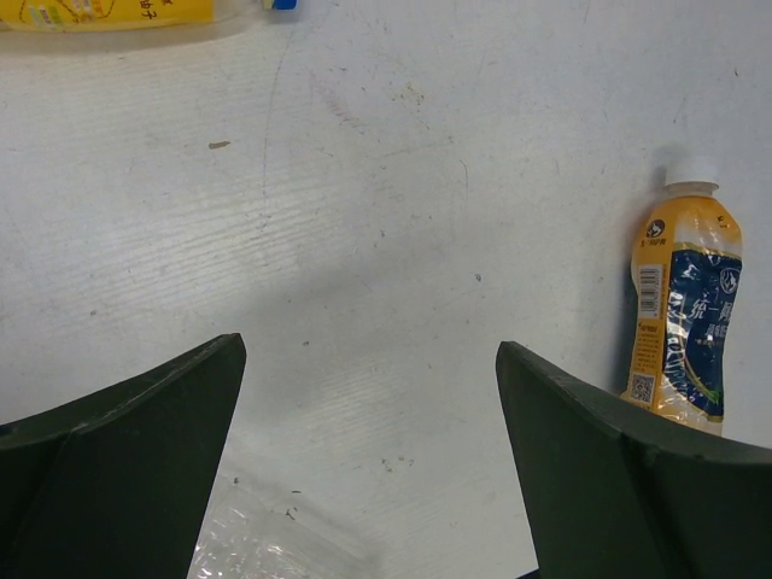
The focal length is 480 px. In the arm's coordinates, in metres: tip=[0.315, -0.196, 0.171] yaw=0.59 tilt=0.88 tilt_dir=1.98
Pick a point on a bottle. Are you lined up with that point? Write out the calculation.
Bottle: at (688, 262)
Spot straight below the gripper: (325, 316)
Gap right in the image ≈ 0.221 m
Gap up in the image ≈ 0.037 m
Image right, in the arm's axes = (cos(yaw), sin(yaw)) = (cos(0.59), sin(0.59)) = (0.831, 0.556)
Image up, in the arm's axes = (-sin(yaw), cos(yaw)) = (-0.556, 0.831)
Move = gap right × image right + gap up × image up = 0.221 × (0.831, 0.556) + 0.037 × (-0.556, 0.831) = (0.163, 0.154) m
Goal = tip + move = (0.315, -0.196) + (0.163, 0.154) = (0.478, -0.042) m
Length of the move = √(0.163² + 0.154²) = 0.224 m
Lined up (within 0.02 m)? 0.224 ≥ 0.02, so no
